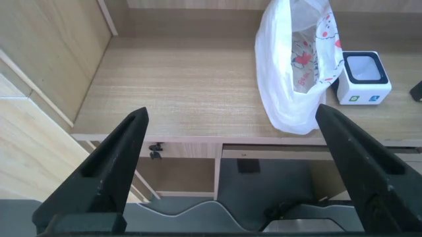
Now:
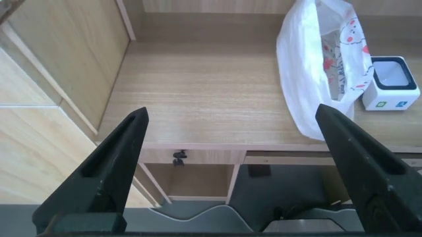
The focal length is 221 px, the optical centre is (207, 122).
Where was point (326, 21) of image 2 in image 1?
[304, 16]
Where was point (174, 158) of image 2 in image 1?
[150, 151]
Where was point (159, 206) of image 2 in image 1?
[148, 201]
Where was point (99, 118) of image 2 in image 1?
[76, 111]
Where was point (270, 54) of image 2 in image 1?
[249, 49]
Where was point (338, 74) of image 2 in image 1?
[314, 68]
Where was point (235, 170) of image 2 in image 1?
[216, 164]
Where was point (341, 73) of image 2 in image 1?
[317, 67]
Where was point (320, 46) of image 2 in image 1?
[290, 40]
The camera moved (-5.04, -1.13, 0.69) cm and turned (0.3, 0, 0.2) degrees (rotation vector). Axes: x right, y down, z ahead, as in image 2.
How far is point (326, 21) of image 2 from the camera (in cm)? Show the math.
Same point in image 1: (304, 16)
Lens distortion: small
Without the rotation = (304, 16) rotated by (-0.3, 0, -0.2) degrees = (303, 17)
Parallax in x = 303 - 326 = -23 px
Pixels from centre = 303 - 207 = 96 px
Depth = (focal length * move right - pixels from centre * move ahead) / parallax = (221 * (-5.04) - 96 * 0.69) / (-23) = (-1113.84 - 66.24) / (-23) = -1180.08 / (-23) = 51.3 cm
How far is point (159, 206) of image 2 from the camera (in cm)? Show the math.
Same point in image 1: (148, 201)
Lens distortion: small
Without the rotation = (148, 201) rotated by (-0.3, 0, -0.2) degrees = (148, 203)
Parallax in x = 148 - 159 = -11 px
Pixels from centre = 148 - 207 = -59 px
Depth = (focal length * move right - pixels from centre * move ahead) / parallax = (221 * (-5.04) - (-59) * 0.69) / (-11) = (-1113.84 - (-40.71)) / (-11) = -1073.13 / (-11) = 97.6 cm
